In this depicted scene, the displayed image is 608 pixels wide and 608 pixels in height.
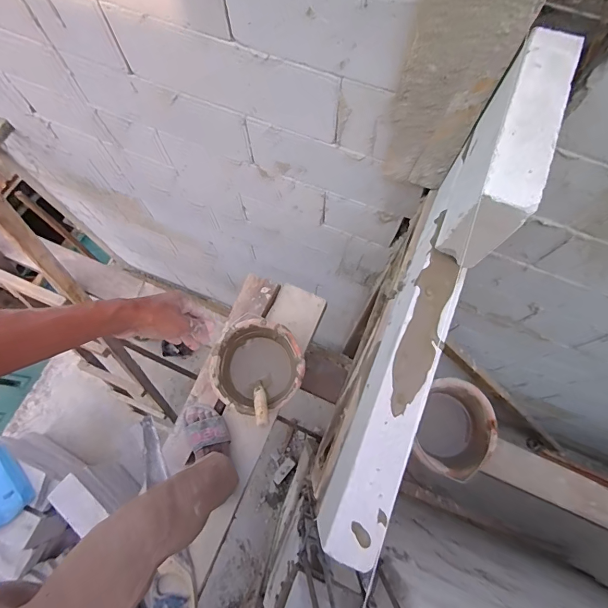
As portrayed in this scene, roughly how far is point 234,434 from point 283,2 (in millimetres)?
1129

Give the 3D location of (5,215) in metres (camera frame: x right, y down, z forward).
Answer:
(-0.754, -0.225, 0.969)

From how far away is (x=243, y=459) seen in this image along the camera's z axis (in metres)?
1.207

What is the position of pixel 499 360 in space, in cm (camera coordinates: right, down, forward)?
(96.9, 27.7, 189.6)

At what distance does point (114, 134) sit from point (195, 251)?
971mm

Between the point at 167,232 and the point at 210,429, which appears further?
the point at 167,232

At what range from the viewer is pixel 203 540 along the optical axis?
3.631 feet

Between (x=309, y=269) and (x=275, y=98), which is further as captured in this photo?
(x=309, y=269)

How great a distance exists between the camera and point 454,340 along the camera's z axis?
6.067ft

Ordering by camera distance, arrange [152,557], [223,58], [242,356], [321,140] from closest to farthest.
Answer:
[152,557]
[223,58]
[321,140]
[242,356]

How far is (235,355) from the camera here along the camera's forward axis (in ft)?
4.224

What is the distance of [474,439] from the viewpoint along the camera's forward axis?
109.1 cm

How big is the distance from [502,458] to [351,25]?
50.22 inches

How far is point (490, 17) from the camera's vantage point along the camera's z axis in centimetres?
58.2

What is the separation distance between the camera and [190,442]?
110.8 cm

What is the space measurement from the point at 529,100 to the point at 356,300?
1445mm

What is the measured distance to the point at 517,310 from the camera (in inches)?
54.27

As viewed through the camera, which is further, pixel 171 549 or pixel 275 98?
pixel 275 98

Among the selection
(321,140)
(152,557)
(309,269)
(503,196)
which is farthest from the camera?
(309,269)

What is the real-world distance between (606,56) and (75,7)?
1121 mm

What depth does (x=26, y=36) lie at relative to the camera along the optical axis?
3.533 feet

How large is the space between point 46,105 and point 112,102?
38.9 centimetres

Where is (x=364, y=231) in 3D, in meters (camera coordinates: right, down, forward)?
(0.207, -0.248, 1.307)
